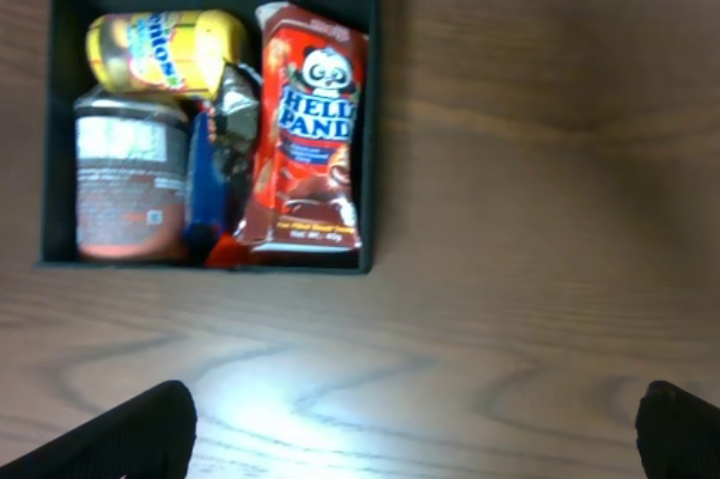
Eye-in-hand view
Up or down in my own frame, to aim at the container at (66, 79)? up
